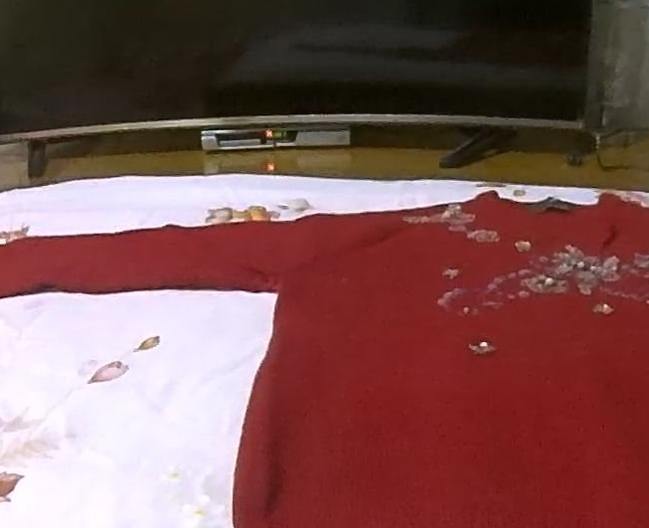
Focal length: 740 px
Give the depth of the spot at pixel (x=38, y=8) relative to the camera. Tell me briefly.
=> The z-distance from the camera to the spot at pixel (x=38, y=8) is 1248 mm.
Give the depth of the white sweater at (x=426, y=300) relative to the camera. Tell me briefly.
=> I don't see a white sweater.
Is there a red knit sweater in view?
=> Yes
